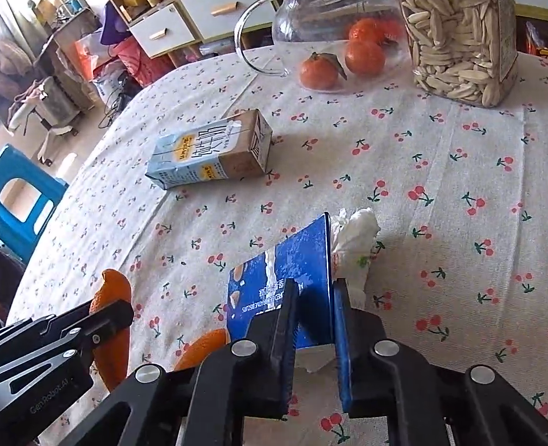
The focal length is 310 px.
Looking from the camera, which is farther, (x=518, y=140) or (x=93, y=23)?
(x=93, y=23)

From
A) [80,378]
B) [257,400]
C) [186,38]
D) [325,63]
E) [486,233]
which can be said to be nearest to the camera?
[257,400]

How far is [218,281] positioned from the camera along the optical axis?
0.747 feet

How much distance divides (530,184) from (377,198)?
110 millimetres

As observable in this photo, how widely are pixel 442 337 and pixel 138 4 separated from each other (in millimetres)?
1522

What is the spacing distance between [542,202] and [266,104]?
28.1 cm

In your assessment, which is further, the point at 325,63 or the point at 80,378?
the point at 325,63

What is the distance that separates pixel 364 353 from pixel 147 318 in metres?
0.216

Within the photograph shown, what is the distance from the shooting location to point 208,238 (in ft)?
0.841

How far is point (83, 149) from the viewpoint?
1.676 m

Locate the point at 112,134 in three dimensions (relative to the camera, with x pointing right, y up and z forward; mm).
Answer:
(-305, 158, 508)

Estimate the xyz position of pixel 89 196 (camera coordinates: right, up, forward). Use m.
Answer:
(-0.286, 0.037, 0.417)

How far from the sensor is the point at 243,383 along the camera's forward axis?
0.232ft

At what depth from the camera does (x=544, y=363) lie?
0.104 m

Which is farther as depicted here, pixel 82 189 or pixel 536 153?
pixel 82 189

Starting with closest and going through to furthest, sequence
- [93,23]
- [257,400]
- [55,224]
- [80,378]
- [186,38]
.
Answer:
[257,400] → [80,378] → [55,224] → [186,38] → [93,23]

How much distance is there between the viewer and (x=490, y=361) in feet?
0.395

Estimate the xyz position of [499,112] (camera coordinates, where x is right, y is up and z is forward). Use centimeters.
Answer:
(17.9, 9.0, 19.1)

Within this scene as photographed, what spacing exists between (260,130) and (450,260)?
0.611ft

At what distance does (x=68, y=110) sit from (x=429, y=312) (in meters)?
2.892

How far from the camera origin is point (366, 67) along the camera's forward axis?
26.6 cm

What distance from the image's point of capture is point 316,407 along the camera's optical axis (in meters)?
0.151

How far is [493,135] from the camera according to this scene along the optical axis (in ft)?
0.605
